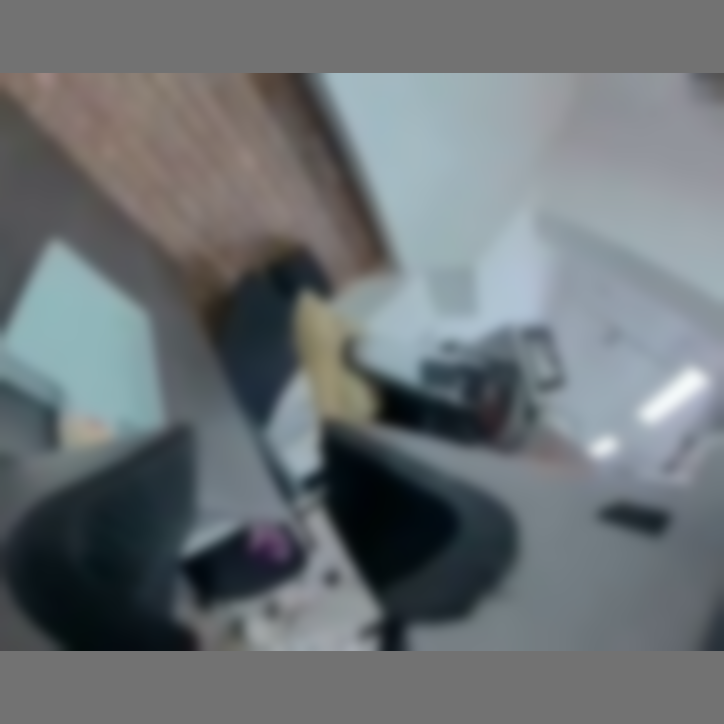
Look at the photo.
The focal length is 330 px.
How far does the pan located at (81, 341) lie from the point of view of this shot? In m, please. 0.216 metres
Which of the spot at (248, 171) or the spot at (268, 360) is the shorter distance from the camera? the spot at (248, 171)
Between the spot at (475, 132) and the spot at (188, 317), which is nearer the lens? the spot at (188, 317)
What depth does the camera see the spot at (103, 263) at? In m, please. 0.393 metres
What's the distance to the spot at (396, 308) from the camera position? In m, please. 1.503 metres
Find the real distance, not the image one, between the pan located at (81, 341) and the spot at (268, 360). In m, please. 0.919 metres
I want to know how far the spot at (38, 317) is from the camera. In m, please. 0.172 metres
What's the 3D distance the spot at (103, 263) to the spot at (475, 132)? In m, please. 1.410 metres
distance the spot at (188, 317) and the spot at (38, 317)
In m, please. 0.499 metres
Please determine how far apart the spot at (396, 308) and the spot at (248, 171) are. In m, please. 0.891 metres
